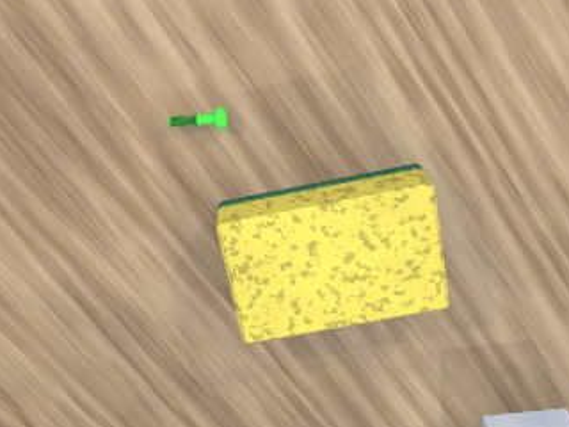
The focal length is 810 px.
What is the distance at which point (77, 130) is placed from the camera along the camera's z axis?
36.0 centimetres

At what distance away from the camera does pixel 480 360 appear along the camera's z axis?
16.49 inches

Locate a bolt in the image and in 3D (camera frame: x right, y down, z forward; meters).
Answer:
(201, 120), at (-0.036, -0.041, 0.354)

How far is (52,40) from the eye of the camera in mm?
343

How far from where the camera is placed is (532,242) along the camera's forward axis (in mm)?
395

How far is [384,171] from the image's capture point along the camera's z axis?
1.221 ft

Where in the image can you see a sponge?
[333, 253]

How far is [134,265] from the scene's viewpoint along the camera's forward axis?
1.271 feet

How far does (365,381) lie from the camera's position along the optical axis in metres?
0.420

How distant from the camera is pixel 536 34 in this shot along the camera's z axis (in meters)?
0.356
